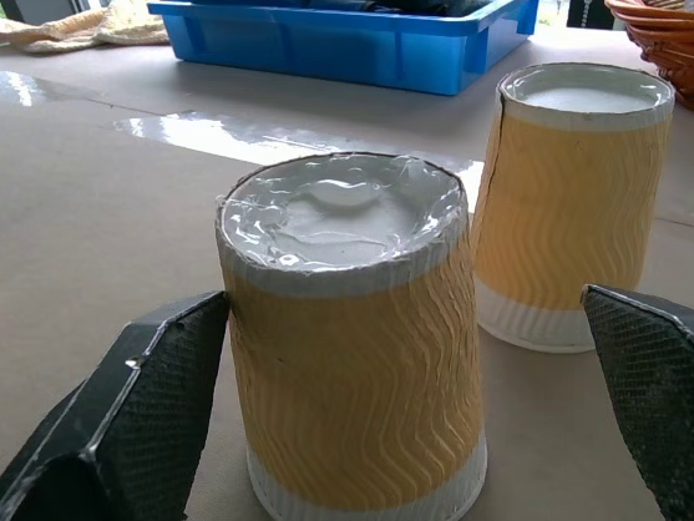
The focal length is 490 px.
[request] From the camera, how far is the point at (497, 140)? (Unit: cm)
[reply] Its depth is about 15 centimeters.
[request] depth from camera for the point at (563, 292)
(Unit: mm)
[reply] I'd say 160 millimeters.
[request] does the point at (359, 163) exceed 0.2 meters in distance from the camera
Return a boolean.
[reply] false
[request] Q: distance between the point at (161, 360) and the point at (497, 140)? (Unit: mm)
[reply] Around 120 millimeters, point to point.
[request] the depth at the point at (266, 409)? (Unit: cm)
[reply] 11 centimeters from the camera.
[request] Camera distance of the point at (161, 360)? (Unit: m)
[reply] It's about 0.07 meters away.
